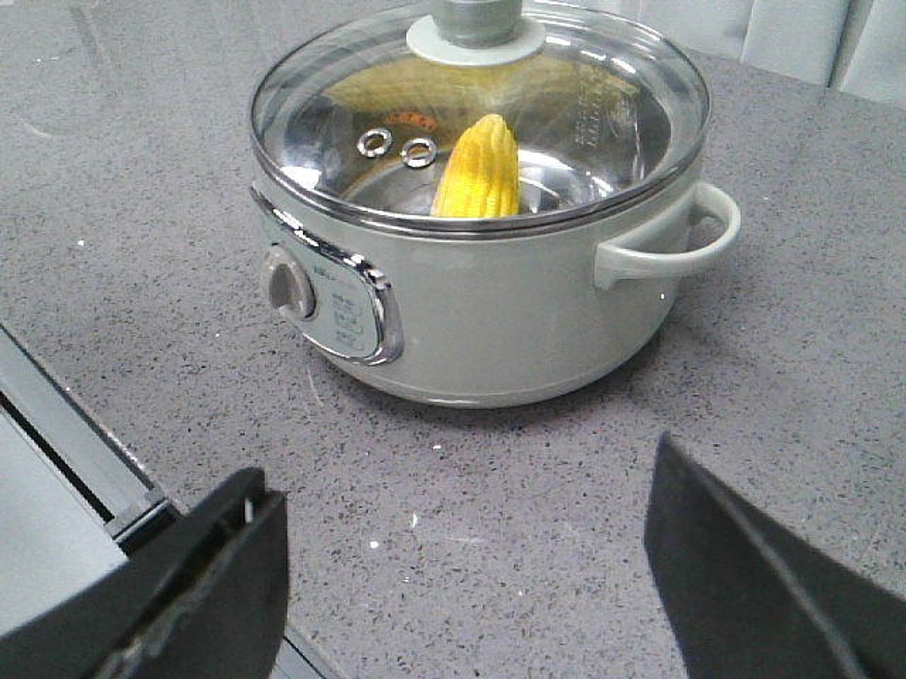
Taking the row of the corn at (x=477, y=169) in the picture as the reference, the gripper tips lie below it.
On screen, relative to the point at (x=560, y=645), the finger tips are higher.
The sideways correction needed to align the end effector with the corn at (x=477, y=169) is 12 mm to the right.
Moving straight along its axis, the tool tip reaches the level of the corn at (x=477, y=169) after 315 mm.
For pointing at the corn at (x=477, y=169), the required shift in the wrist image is up.
